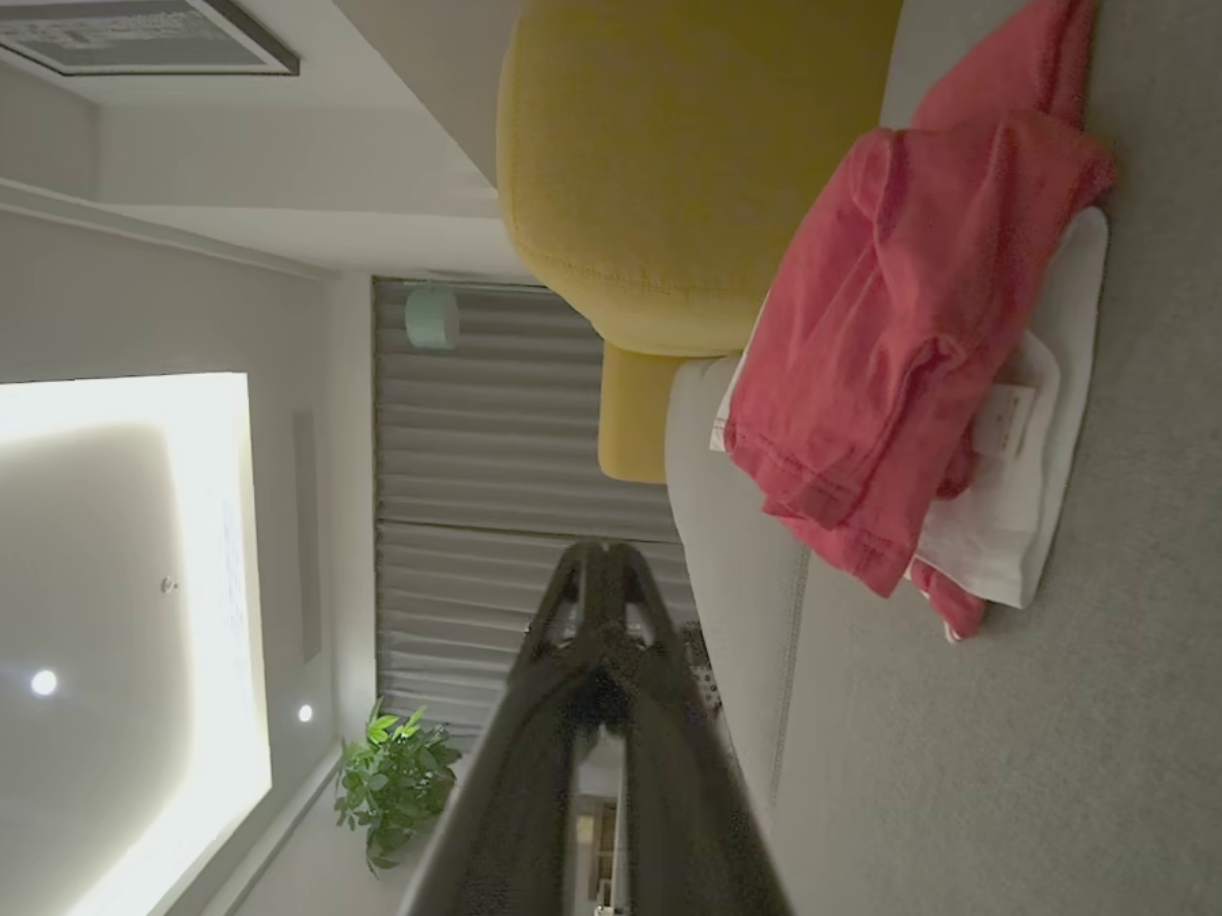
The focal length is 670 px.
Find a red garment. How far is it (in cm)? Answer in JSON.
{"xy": [907, 284], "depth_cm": 20.5}
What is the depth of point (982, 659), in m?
0.22
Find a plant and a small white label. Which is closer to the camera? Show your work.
Plant: at (400, 780), depth ≈ 344.2 cm
Small white label: at (998, 427), depth ≈ 21.3 cm
Depths: 21.3 < 344.2
Answer: small white label
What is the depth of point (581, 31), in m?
0.54
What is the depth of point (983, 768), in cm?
22.3
